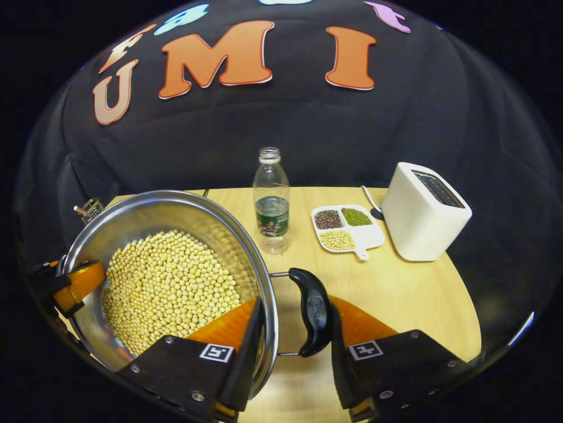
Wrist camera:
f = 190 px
Need the farther of the small bottle and the divided snack tray from the camera. Answer in a sentence.
=> That's the divided snack tray.
How much jaw opening does the small bottle require? Tell me briefly.
=> Looks like 2 inches.
Camera distance of the white toaster? Answer in a sentence.
=> It's 10 inches away.
